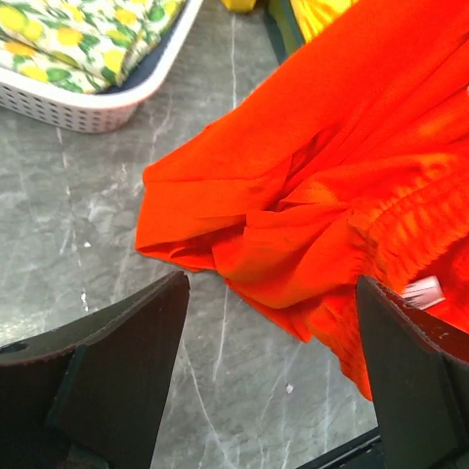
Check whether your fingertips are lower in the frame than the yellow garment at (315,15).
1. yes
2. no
1
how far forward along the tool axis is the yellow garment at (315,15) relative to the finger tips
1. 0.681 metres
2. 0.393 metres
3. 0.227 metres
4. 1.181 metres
2
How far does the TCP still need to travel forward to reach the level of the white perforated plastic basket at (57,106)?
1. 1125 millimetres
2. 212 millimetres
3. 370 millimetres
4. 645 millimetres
2
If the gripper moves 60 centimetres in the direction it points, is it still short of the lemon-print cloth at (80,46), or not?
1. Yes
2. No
2
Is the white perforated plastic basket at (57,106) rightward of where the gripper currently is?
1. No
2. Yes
1
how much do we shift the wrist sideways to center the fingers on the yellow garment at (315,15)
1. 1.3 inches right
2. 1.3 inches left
1
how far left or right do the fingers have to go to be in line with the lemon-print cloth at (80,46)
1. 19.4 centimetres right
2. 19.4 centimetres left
2
